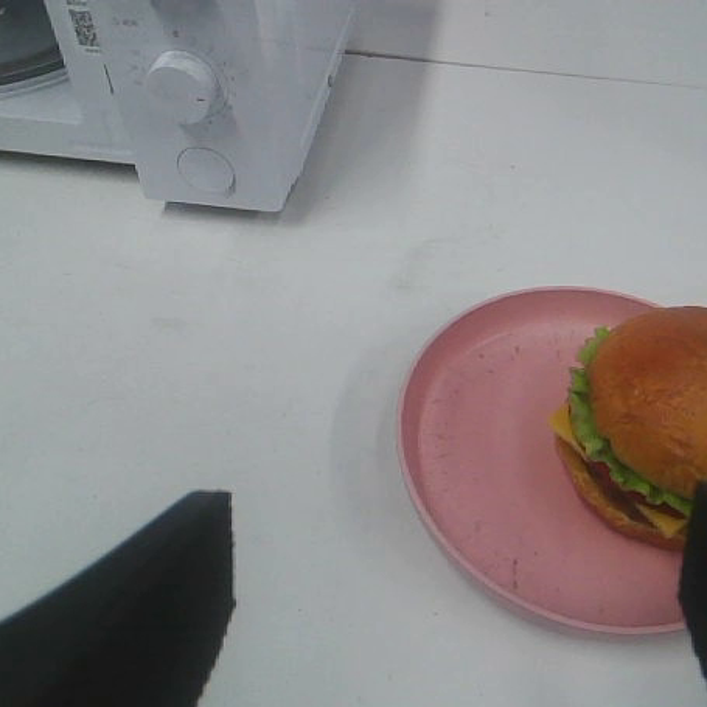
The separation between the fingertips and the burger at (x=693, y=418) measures 0.23 metres.
